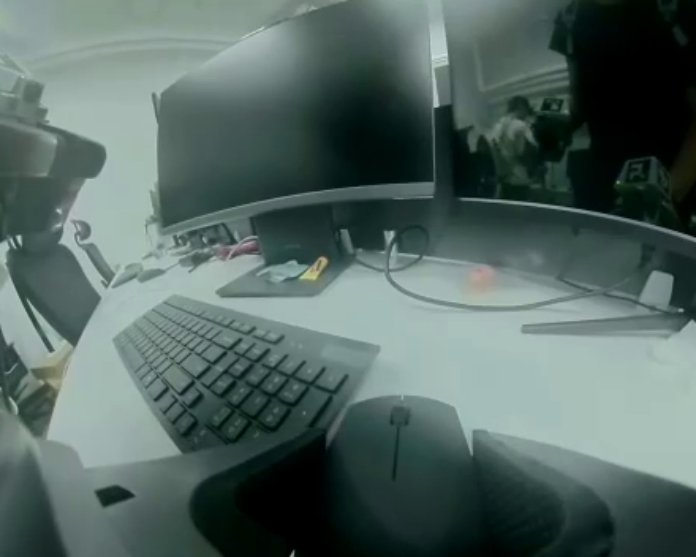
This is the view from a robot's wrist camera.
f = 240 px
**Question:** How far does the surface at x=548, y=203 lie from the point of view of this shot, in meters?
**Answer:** approximately 0.186 meters

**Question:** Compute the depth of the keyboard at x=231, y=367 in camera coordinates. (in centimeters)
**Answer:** approximately 18.3 centimeters

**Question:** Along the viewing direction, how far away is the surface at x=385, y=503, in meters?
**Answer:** approximately 0.056 meters

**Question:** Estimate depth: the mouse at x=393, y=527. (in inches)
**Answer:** approximately 1.9 inches

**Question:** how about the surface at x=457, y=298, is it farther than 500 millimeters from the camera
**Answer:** no

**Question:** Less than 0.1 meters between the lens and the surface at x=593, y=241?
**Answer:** no

